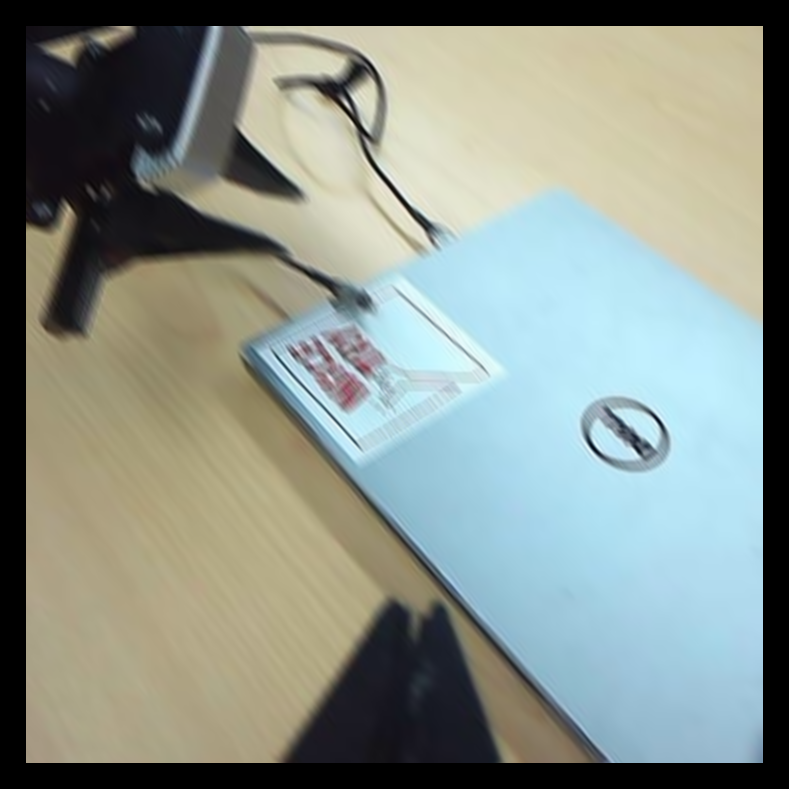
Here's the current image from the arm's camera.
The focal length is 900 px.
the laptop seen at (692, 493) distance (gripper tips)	0.333 m
